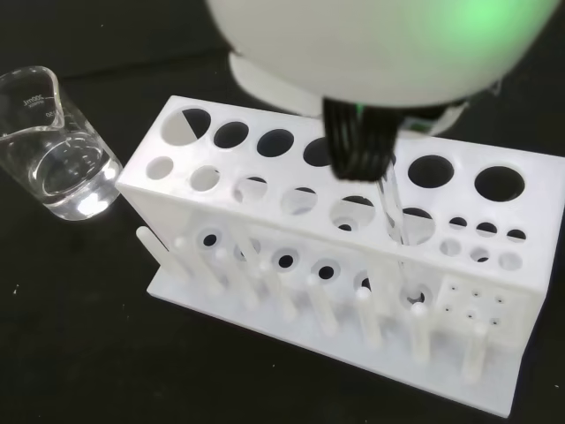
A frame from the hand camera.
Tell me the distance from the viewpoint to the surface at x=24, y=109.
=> Roughly 396 millimetres from the viewpoint.
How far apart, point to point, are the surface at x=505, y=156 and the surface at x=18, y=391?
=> Close to 324 millimetres.
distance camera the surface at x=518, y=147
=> 366 millimetres or so.
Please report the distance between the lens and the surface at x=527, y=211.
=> Its depth is about 242 millimetres.
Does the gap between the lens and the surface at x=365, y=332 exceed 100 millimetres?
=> Yes
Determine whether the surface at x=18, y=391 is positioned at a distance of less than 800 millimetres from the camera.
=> Yes
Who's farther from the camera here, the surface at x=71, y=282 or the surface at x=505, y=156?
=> The surface at x=71, y=282 is farther.
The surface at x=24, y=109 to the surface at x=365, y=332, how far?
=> ~290 millimetres
